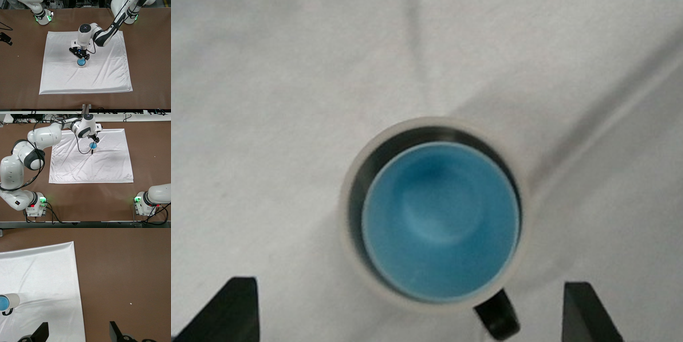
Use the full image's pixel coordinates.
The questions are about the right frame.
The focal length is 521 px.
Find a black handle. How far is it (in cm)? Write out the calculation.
Pixel: (497, 320)
Edges: (485, 326), (513, 308)
Apparent size = sqrt((513 - 485)**2 + (326 - 308)**2) = 33 px
Real size ~ 1.7 cm
Distance = focal length * real size / apparent size = 521 * 1.7 / 33 = 26.8 cm
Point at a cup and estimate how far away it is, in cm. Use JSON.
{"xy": [441, 225], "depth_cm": 26.9}
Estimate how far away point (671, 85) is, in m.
0.338
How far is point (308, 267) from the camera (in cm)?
33.6
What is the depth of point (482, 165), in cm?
25.3
